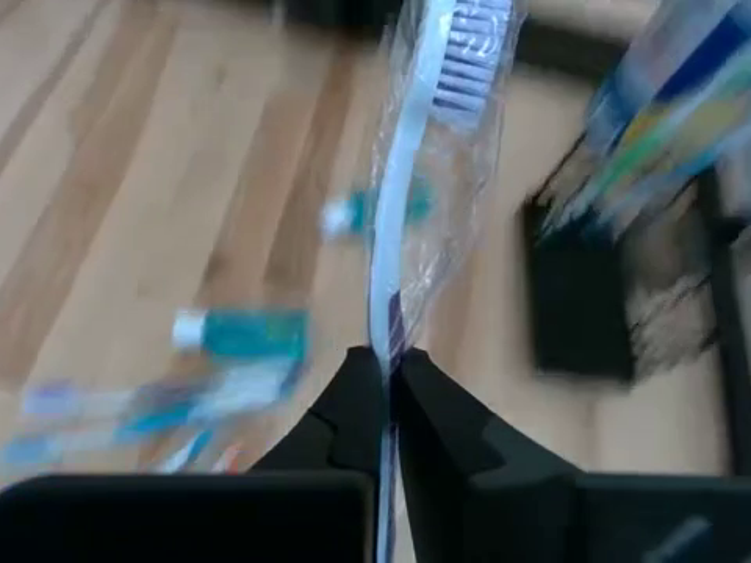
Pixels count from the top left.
**Question:** Would shoving the bottle at (235, 333) rightward bring it closer to the middle of the picture? Format: JSON
**Answer:** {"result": "yes"}

**Question:** Would the bottle at (235, 333) be cut away before the middle if you cropped the photo bit by bit from its right side? Format: JSON
**Answer:** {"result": "no"}

